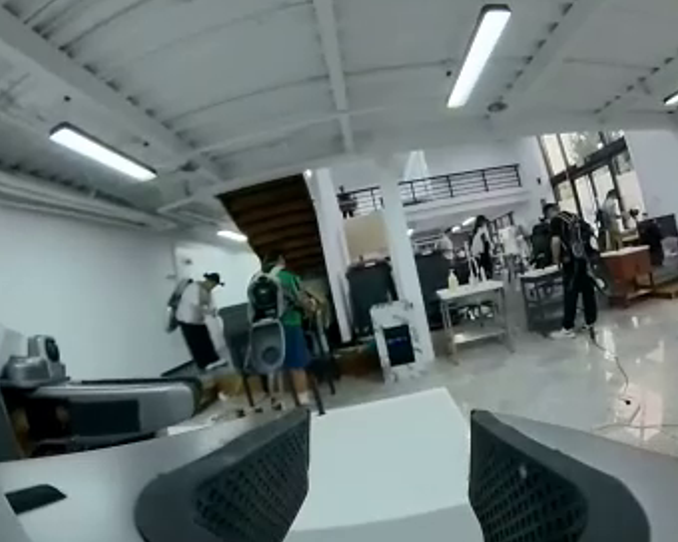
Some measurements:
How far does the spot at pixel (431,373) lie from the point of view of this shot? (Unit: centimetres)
Approximately 298.1 centimetres.
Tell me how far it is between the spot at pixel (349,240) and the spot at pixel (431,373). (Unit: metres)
It comes to 3.149 metres.
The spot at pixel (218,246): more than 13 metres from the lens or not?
no
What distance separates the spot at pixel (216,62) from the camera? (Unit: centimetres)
Depth: 194.2 centimetres.
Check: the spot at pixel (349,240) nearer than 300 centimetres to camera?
no
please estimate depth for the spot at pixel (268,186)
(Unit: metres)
I'd say 4.293 metres.
